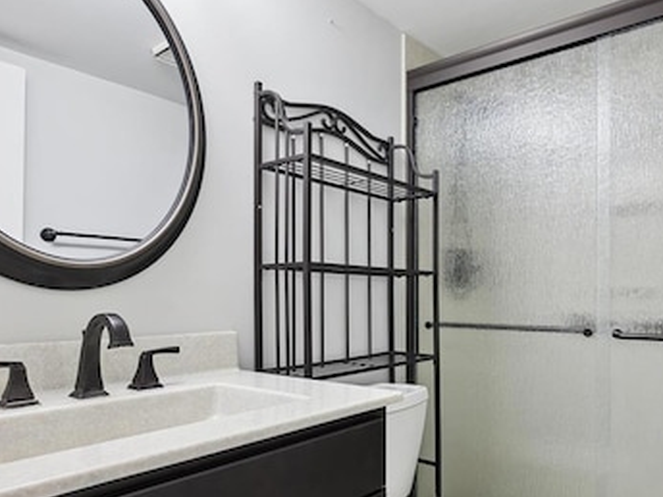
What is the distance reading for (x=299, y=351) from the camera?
1.65 m

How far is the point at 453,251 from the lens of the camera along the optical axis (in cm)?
209

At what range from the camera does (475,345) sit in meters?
1.99

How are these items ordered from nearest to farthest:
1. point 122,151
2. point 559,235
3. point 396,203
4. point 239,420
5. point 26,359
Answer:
1. point 239,420
2. point 26,359
3. point 122,151
4. point 559,235
5. point 396,203

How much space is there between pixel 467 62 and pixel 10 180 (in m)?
1.60

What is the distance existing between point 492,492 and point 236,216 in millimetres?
1397

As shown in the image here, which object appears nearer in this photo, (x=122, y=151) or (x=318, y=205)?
(x=122, y=151)

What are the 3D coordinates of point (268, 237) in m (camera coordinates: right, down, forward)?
(-0.18, -0.02, 1.64)

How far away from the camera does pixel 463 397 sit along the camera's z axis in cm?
200

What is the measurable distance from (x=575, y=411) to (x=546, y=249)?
1.92ft

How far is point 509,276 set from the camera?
1.90 m

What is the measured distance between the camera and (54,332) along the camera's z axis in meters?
1.19

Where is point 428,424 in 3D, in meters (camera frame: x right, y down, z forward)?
(0.41, 0.74, 2.07)

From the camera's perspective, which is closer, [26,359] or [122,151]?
[26,359]

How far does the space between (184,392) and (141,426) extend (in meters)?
0.11

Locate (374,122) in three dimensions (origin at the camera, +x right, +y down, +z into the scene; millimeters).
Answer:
(187, -485, 2076)

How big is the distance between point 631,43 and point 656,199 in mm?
525

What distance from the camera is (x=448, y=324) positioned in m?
2.08

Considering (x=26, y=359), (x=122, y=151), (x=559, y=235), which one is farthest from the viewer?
(x=559, y=235)

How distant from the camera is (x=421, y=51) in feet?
7.61

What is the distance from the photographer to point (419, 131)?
2.22 metres

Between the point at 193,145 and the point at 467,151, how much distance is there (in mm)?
1105

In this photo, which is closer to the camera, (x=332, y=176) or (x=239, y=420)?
(x=239, y=420)
